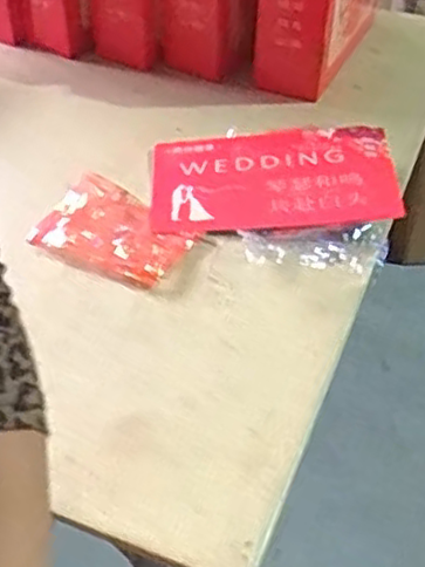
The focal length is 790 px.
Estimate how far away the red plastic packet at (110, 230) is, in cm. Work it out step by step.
Edges: (56, 205), (176, 264)
Physical size ≈ 17.0 cm
Size in the image = √((176 - 56)² + (264 - 205)²) = 134 px
Depth = focal length × physical size / size in the image = 790 × 17.0 / 134 = 100.2 cm
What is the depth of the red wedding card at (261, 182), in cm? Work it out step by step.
Edges: (151, 187), (396, 173)
Physical size ≈ 33.5 cm
Size in the image = √((396 - 151)² + (187 - 173)²) = 245 px
Depth = focal length × physical size / size in the image = 790 × 33.5 / 245 = 108.0 cm
